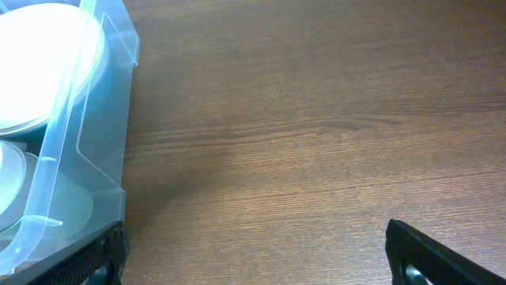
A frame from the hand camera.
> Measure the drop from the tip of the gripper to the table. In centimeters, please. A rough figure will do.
19
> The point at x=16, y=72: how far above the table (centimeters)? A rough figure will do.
4
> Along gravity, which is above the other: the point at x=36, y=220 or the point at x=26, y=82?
point at x=36, y=220
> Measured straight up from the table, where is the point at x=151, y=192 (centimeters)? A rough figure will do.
0
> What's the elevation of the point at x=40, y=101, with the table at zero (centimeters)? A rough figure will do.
3
